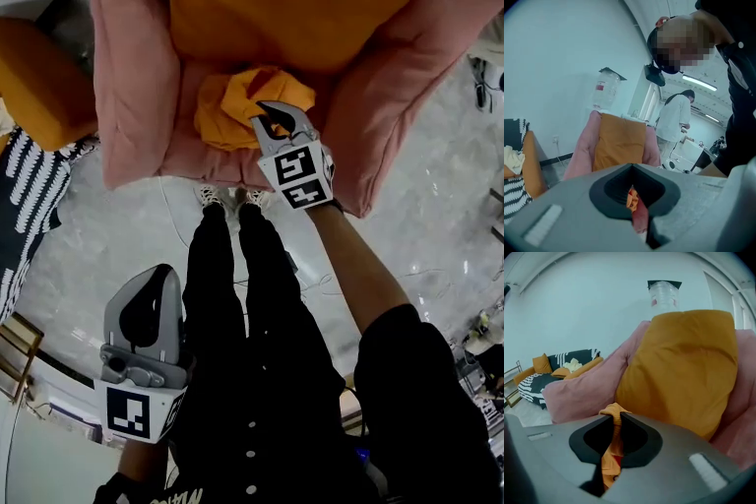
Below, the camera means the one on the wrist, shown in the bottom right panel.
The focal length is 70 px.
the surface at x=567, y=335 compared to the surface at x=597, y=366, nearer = the surface at x=597, y=366
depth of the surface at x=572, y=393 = 21.6 centimetres
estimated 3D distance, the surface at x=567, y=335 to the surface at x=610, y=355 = 105.7 centimetres
